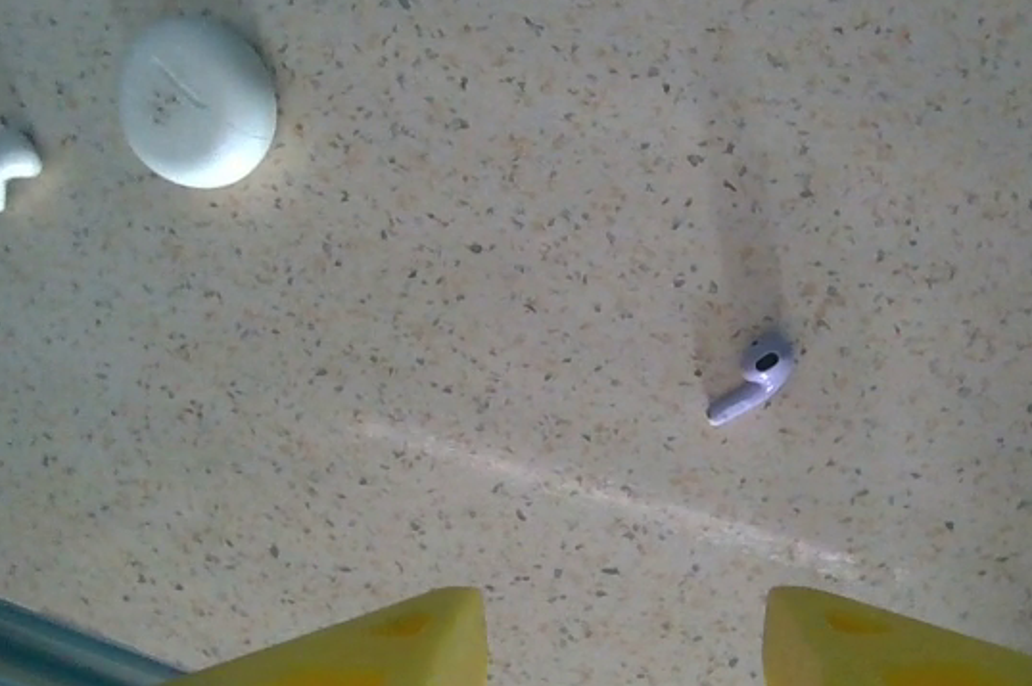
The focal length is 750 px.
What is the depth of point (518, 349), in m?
0.233
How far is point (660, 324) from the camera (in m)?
0.221
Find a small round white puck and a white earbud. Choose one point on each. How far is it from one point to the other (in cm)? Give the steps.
Small round white puck: at (198, 102), depth ≈ 21.6 cm
White earbud: at (20, 160), depth ≈ 24.8 cm
Difference across the image ≈ 7.8 cm
Depth difference = 24.8 - 21.6 = 3.2 cm
Straight-line distance = sqrt(difference across the image^2 + depth difference^2) = sqrt(7.8^2 + 3.2^2) = 8.4 cm
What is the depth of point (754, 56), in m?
0.201
